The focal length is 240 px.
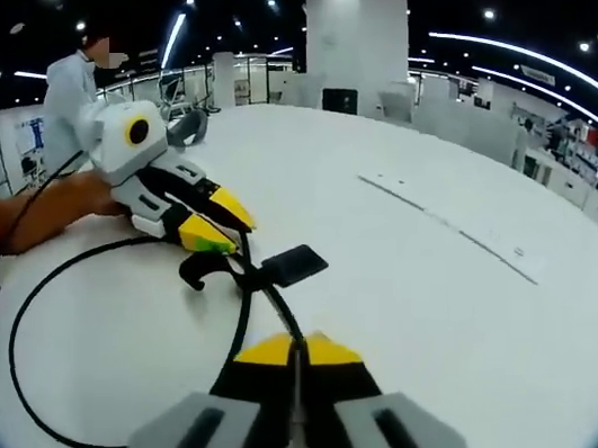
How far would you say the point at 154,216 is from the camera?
0.568 ft

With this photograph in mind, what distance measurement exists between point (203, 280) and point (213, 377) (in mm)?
82

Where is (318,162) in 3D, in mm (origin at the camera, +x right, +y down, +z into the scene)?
(34, -109, 411)

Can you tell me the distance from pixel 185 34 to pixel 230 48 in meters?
1.42

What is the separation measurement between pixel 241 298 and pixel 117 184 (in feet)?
0.50

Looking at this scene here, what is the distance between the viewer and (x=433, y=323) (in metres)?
0.14

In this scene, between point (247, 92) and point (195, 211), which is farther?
point (247, 92)

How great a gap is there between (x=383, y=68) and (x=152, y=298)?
327.3 cm

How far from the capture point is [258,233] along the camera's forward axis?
228 mm

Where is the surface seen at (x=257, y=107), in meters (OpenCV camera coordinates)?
(-0.259, -0.731, 1.343)

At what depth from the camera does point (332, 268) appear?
0.19 meters

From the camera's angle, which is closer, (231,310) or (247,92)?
(231,310)

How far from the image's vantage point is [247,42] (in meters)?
4.68

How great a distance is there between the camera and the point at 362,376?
0.218 feet

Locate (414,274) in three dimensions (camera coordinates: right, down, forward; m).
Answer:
(0.098, 0.042, 0.181)

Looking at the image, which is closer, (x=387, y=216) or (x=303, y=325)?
(x=303, y=325)

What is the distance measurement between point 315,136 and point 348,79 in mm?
2452

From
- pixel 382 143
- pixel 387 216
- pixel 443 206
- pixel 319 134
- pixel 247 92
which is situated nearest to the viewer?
pixel 387 216

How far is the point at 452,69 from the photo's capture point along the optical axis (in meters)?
4.28

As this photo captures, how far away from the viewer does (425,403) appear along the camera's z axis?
3.57 inches

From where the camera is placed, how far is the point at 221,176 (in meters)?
0.36

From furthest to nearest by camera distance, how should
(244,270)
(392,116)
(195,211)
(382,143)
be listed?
(392,116) → (382,143) → (195,211) → (244,270)

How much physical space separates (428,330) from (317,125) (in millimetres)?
750
